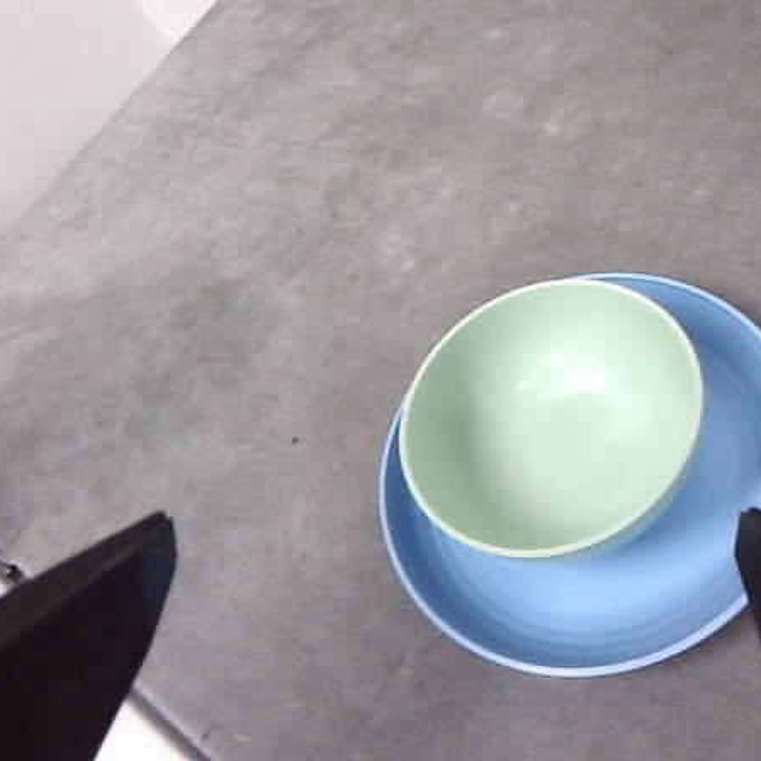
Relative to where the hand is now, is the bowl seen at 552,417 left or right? Right
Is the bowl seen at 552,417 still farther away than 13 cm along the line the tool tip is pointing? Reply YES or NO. YES
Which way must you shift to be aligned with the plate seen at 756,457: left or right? Right
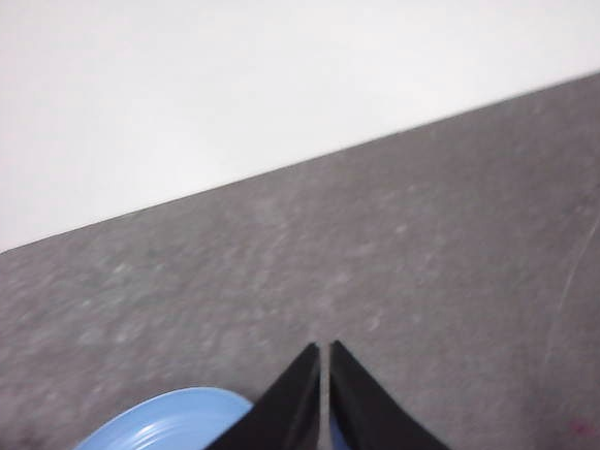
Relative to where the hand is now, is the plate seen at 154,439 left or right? Left
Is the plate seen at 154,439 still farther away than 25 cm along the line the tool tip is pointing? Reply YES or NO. NO
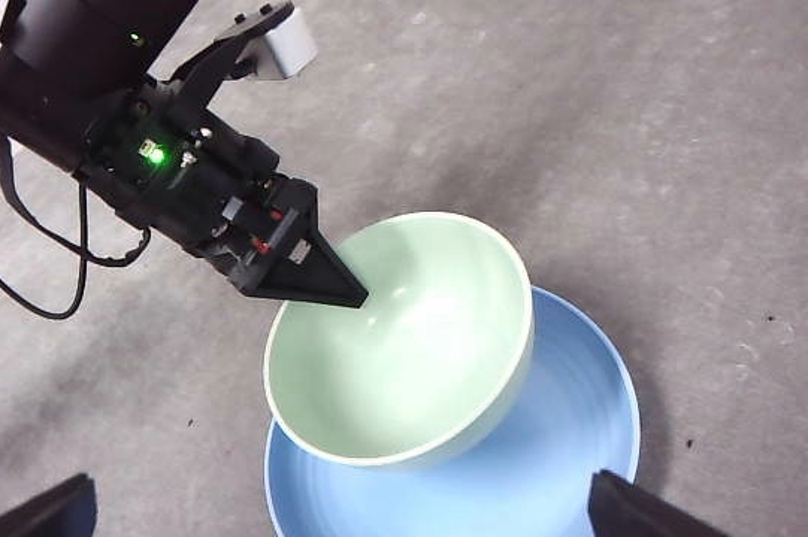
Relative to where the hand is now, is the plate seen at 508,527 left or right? Right
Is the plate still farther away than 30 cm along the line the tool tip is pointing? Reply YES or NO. NO
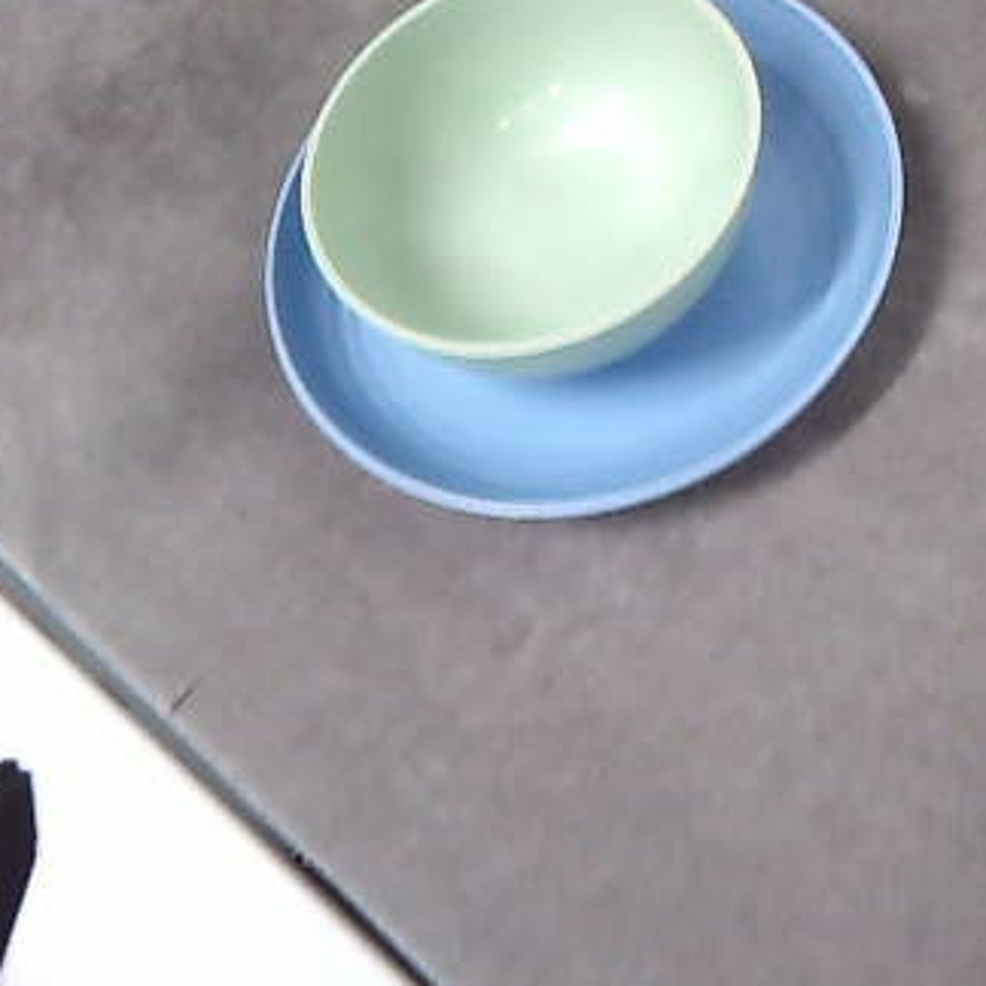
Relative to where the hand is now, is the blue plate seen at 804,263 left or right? Right
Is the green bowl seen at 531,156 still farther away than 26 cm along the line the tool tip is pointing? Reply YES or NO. YES
